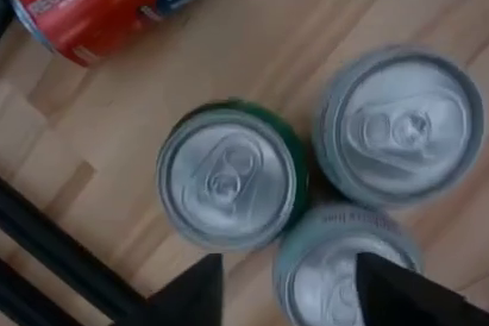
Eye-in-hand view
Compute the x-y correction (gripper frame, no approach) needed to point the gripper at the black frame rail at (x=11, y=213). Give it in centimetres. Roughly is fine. 18 left / 4 down
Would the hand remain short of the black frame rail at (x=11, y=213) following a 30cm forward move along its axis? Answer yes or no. no
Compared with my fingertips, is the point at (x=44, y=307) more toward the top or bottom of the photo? bottom
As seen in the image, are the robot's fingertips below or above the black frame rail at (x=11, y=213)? below
